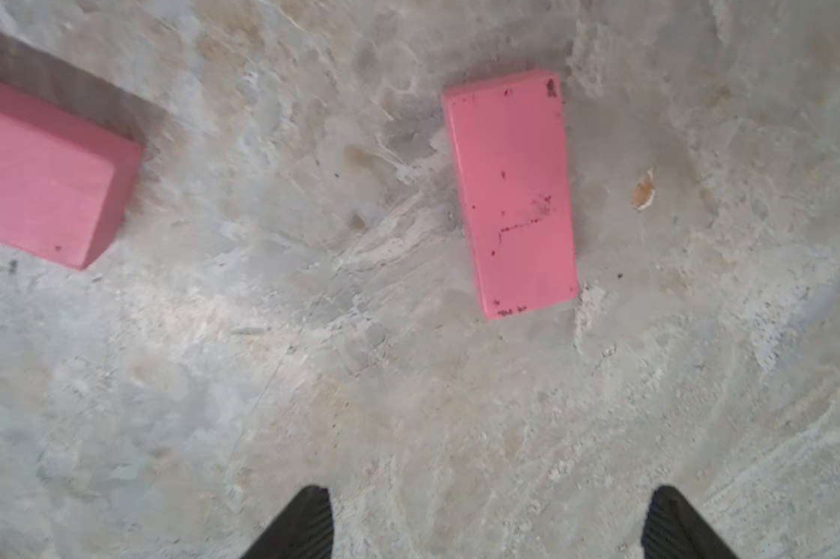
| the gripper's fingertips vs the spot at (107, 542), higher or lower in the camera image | Higher. |
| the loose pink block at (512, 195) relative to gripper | 0.7 cm to the right / 3.4 cm up / 5.9 cm forward. |
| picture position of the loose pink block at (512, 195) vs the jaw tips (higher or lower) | Higher. |
